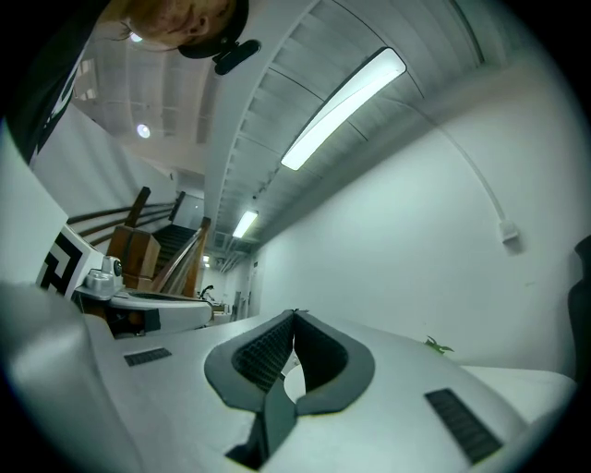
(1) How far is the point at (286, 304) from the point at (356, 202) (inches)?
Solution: roughly 58.9 inches
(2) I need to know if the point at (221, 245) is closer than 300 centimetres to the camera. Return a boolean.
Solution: false
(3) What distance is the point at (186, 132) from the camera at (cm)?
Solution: roughly 288.0 centimetres
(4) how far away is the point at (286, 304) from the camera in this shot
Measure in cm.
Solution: roughly 174.3 centimetres
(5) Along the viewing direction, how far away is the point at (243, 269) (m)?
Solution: roughly 4.160 metres
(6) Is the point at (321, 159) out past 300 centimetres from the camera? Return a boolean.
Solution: false
